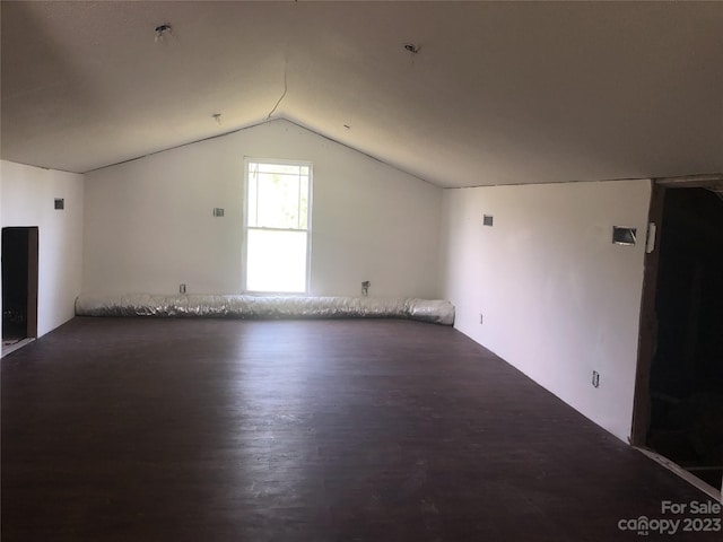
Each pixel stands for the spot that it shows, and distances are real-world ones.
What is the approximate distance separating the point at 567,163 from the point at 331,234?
4.17m

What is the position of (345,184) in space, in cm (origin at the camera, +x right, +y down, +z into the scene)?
(-22, -115, 782)

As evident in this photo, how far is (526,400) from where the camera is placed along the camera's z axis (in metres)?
4.63

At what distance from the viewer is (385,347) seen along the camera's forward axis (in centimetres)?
620

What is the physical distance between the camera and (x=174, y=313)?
7.30 metres

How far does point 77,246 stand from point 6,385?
303cm

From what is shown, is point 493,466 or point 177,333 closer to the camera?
point 493,466

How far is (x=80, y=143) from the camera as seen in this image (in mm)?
5258

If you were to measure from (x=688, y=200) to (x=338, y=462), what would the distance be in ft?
10.4

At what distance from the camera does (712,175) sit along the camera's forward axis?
125 inches

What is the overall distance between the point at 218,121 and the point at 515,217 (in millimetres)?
3264

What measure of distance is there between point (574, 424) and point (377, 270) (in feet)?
13.7

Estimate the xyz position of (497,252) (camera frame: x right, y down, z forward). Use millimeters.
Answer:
(1401, -192, 6047)

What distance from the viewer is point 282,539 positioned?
2.62 m

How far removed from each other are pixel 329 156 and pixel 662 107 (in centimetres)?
552

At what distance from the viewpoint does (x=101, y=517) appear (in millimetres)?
2727

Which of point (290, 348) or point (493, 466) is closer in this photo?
point (493, 466)

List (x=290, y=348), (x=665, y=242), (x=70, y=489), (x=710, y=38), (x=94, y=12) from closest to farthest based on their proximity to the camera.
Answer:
(x=710, y=38) → (x=94, y=12) → (x=70, y=489) → (x=665, y=242) → (x=290, y=348)

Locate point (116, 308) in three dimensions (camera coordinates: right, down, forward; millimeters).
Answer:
(-2978, 461, 7152)

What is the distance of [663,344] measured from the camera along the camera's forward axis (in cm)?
469

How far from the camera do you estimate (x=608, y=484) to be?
128 inches

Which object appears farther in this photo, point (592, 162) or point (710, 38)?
point (592, 162)

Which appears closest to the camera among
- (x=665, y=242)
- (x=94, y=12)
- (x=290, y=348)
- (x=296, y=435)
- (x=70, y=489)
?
(x=94, y=12)
